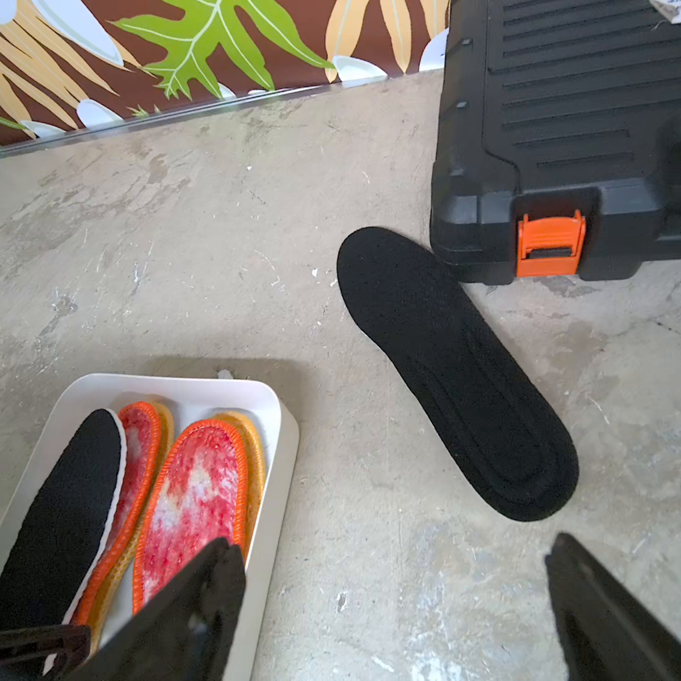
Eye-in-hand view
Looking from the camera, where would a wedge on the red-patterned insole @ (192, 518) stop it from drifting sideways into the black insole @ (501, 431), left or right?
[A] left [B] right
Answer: B
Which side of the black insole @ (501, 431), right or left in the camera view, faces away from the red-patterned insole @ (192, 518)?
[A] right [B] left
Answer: A
